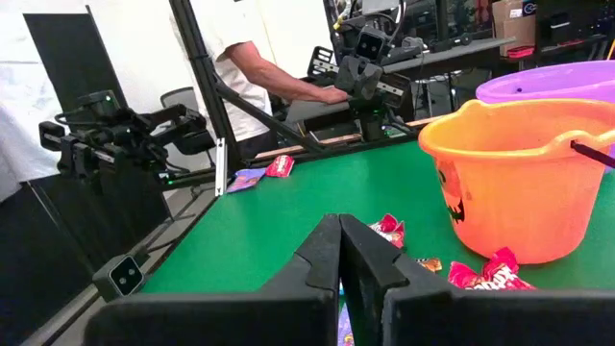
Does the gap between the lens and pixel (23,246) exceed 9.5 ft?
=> no
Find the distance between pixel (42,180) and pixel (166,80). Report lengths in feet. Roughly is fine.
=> 5
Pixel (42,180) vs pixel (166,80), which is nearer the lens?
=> pixel (42,180)
